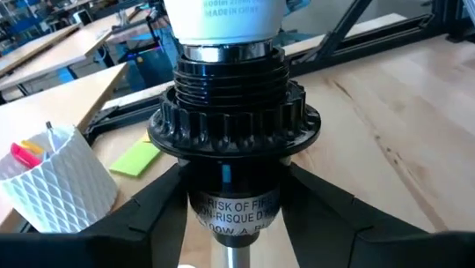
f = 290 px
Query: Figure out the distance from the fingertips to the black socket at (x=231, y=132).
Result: about 0.035 meters
